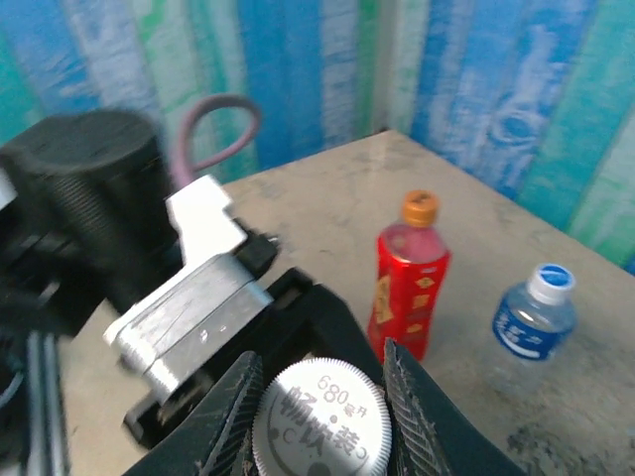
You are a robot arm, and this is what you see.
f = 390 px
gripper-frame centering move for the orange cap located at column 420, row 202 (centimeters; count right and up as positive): +7.9, -5.0
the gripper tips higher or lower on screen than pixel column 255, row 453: higher
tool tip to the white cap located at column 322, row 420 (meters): 0.015
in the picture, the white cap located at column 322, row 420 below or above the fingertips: below
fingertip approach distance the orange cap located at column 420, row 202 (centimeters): 22.4
